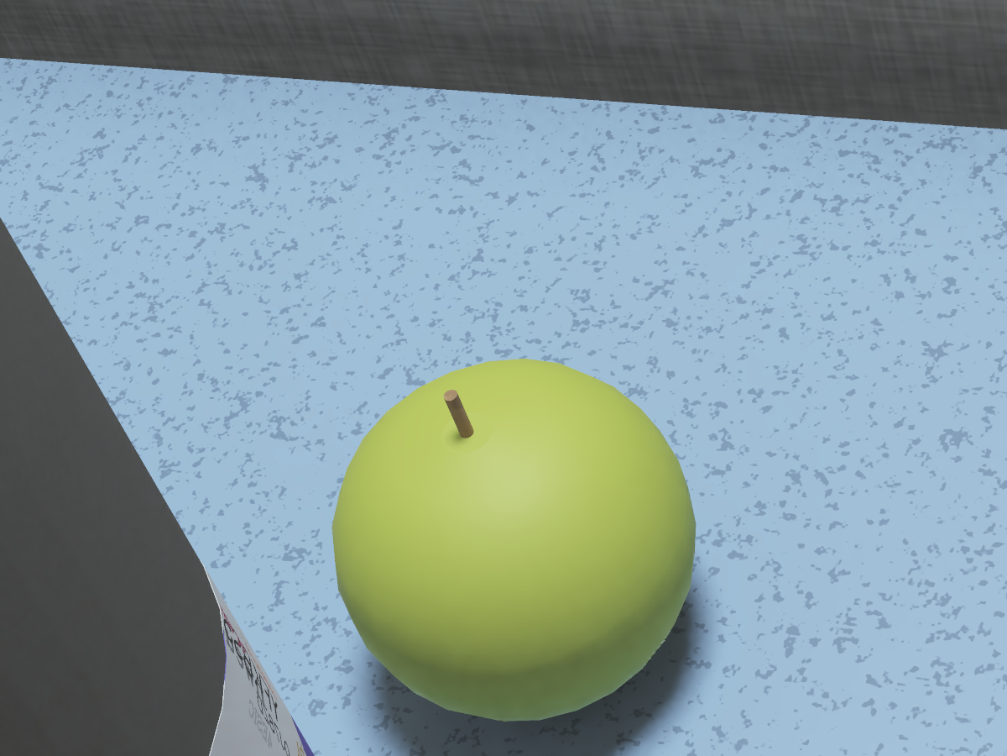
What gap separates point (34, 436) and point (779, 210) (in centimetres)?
31.4

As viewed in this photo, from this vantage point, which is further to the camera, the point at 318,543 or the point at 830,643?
the point at 318,543

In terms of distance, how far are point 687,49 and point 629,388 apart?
123 mm

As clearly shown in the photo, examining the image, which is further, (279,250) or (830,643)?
(279,250)

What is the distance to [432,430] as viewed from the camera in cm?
47.9

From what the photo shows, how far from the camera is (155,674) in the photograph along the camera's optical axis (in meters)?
0.31

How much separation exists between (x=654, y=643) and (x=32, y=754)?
0.684ft

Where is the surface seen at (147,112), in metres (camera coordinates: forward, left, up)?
(0.659, 0.086, 0.064)

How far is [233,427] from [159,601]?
269mm

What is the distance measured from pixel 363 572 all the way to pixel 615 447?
0.162ft

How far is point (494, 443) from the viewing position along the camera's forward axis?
47.2cm

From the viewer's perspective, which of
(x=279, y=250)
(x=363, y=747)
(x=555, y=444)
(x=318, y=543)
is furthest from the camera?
(x=279, y=250)

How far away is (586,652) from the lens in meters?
0.47

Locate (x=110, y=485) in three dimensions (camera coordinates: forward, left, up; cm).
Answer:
(30.3, 4.4, -1.2)

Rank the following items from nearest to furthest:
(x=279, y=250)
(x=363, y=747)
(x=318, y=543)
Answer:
1. (x=363, y=747)
2. (x=318, y=543)
3. (x=279, y=250)

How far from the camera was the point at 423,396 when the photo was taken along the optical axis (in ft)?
1.60

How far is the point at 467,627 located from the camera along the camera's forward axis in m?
0.47

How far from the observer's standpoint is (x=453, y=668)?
1.555 feet

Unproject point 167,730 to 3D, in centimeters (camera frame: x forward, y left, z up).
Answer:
(31.2, 3.9, -4.0)

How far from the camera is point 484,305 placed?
58.3cm

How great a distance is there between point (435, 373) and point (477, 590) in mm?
115

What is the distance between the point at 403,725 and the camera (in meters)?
0.52
